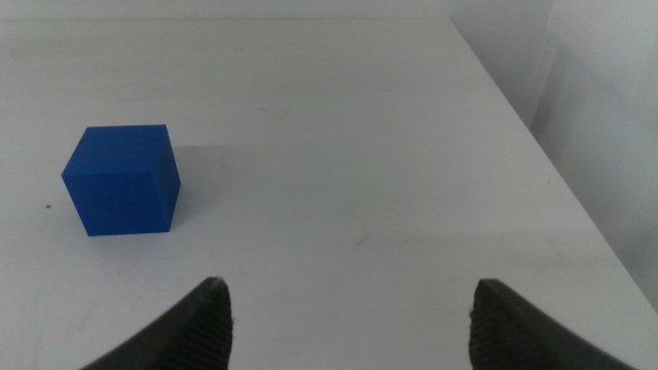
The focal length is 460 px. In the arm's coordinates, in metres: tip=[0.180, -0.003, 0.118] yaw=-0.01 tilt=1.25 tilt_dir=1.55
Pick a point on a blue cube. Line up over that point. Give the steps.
Blue cube: pixel (119, 175)
Going straight down, the gripper lands: below the image
Error right in the image ~ -0.126 m
Error up in the image ~ 0.142 m
Image right, in the arm's axes = (cos(yaw), sin(yaw)) = (cos(-0.01), sin(-0.01)) = (1.000, -0.010)
Image up, in the arm's axes = (-sin(yaw), cos(yaw)) = (0.010, 1.000)
Move = error right * image right + error up * image up = -0.126 * (1.000, -0.010) + 0.142 * (0.010, 1.000) = (-0.125, 0.143) m
New position = tip + move = (0.180, -0.003) + (-0.125, 0.143) = (0.055, 0.140) m
Length of the move = sqrt((-0.125)**2 + 0.143**2) = 0.190 m
Lined up to begin with (within 0.02 m)? 0.190 >= 0.02, so no
